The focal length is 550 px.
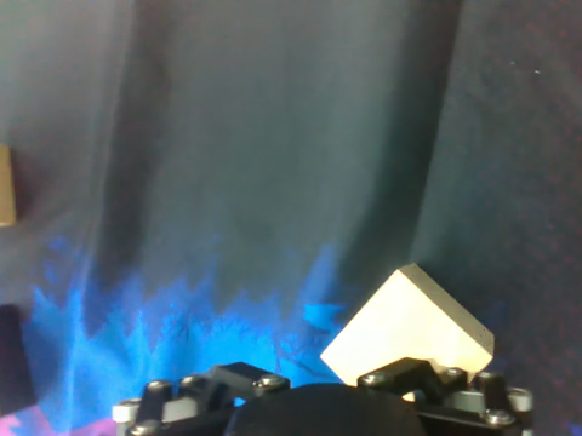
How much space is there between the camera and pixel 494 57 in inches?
11.96

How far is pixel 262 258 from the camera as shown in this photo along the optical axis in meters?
0.352

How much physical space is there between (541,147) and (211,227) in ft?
0.682

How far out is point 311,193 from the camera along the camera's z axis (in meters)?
0.341

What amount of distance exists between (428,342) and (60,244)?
0.275 meters

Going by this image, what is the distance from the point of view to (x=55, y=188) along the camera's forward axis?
1.339ft

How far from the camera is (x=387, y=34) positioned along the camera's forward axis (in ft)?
1.069

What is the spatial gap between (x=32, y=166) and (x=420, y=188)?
0.282 meters

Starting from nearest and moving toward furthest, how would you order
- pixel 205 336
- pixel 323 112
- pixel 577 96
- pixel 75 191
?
pixel 577 96 < pixel 323 112 < pixel 205 336 < pixel 75 191

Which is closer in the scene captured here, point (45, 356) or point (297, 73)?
point (297, 73)

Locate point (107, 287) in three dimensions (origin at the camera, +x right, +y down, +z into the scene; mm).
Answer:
(-126, 48, 390)

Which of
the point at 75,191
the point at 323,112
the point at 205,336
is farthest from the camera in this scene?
the point at 75,191

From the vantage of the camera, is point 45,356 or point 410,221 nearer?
point 410,221

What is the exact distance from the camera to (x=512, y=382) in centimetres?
29.8

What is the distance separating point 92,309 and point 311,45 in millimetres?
233

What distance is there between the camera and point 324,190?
1.108ft

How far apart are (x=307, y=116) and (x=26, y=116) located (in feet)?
0.714

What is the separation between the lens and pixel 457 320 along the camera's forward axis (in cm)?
26.4

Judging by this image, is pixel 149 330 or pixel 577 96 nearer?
pixel 577 96

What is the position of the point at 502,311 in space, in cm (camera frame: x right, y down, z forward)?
(11.9, 5.3, 30.0)

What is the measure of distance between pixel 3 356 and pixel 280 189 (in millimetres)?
236

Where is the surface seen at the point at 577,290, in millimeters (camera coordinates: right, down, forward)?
(155, 39, 287)

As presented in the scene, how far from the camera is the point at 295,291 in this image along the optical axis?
1.126ft
